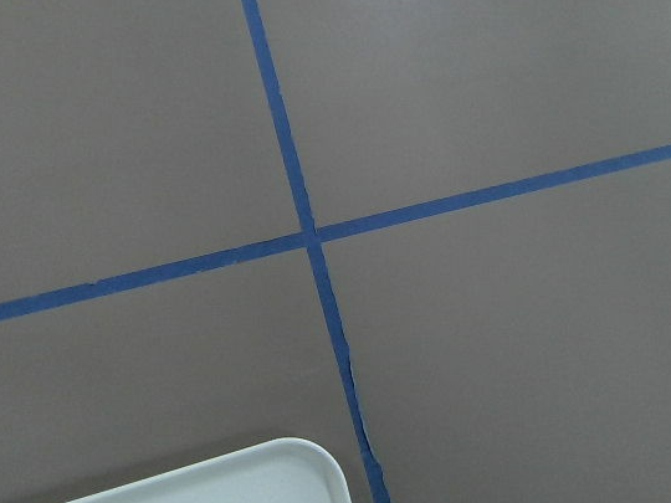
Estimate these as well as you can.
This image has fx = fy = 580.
(1) Between the point at (24, 215) and the point at (640, 163), which is further from where the shot was taken?
Options: the point at (640, 163) | the point at (24, 215)
Solution: the point at (640, 163)
(2) What's the depth of the point at (121, 179) in this frame?
Options: 21.4 cm | 36.1 cm | 12.7 cm
Solution: 36.1 cm
(3) Guess how far the point at (168, 480) is from the lens.
Options: 18.0 cm | 33.1 cm
Solution: 33.1 cm
(4) The point at (557, 431) — depth?
Options: 8.7 cm | 36.7 cm | 17.9 cm | 4.2 cm
Solution: 36.7 cm
(5) how far away is the point at (436, 292) from the camera in this shot
Options: 67.1 cm | 37.4 cm | 20.8 cm
Solution: 37.4 cm
